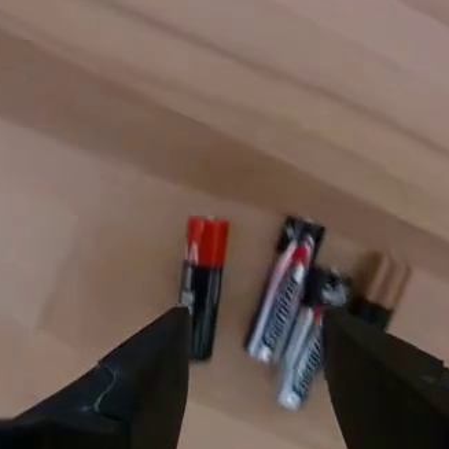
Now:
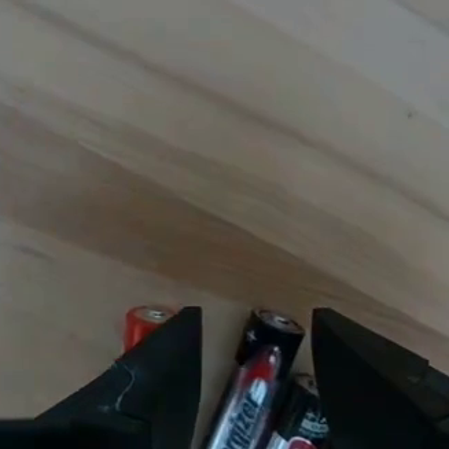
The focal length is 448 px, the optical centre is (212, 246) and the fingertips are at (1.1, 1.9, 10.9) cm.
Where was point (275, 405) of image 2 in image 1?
[306, 285]
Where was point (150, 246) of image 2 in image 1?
[202, 170]
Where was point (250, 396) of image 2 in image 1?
[291, 275]
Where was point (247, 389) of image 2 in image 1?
[288, 271]
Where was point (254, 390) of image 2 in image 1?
[294, 271]
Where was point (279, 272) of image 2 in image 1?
[302, 186]
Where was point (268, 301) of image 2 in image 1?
[295, 209]
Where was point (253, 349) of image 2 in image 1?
[289, 240]
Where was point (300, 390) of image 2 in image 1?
[324, 271]
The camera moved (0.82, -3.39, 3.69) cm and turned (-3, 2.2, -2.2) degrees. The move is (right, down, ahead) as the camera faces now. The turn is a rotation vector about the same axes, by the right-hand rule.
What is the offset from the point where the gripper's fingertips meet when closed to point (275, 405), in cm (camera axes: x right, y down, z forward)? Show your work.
In image 1: (306, 285)
Lens distortion: small
Without the rotation = (306, 285) rotated by (3, -2.2, 2.2) degrees = (287, 264)
Disparity in y = 264 - 405 = -141 px
Pixels from centre = 264 - 246 = 18 px
Depth = (focal length * move down - pixels from centre * move ahead) / disparity = (448 * (-3.39) - 18 * 3.69) / (-141) = (-1518.72 - 66.42) / (-141) = -1585.14 / (-141) = 11.2 cm
Right of the camera = (x - centre x) * depth / focal length = (275 - 212) * 11.2 / 448 = 1.6 cm
Down from the camera = (y - centre y) * depth / focal length = (405 - 246) * 11.2 / 448 = 4.0 cm
From the fingertips = (right, down, depth) - fingertips = (1.6, 4.0, 11.2) - (1.1, 1.9, 10.9) = (0.5, 2.1, 0.3) cm
Would closing now pinch that exact spot? no
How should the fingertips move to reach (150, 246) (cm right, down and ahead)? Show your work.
In image 1: (202, 170)
Lens distortion: small
Without the rotation = (202, 170) rotated by (3, -2.2, 2.2) degrees = (188, 145)
Disparity in y = 145 - 246 = -101 px
Pixels from centre = 145 - 246 = -101 px
Depth = (focal length * move down - pixels from centre * move ahead) / disparity = (448 * (-3.39) - (-101) * 3.69) / (-101) = (-1518.72 - (-372.69)) / (-101) = -1146.03 / (-101) = 11.3 cm
Right of the camera = (x - centre x) * depth / focal length = (150 - 212) * 11.3 / 448 = -1.6 cm
Down from the camera = (y - centre y) * depth / focal length = (246 - 246) * 11.3 / 448 = 0.0 cm
From the fingertips = (right, down, depth) - fingertips = (-1.6, 0.0, 11.3) - (1.1, 1.9, 10.9) = (-2.7, -1.9, 0.4) cm
Would closing now pinch that exact spot? maybe
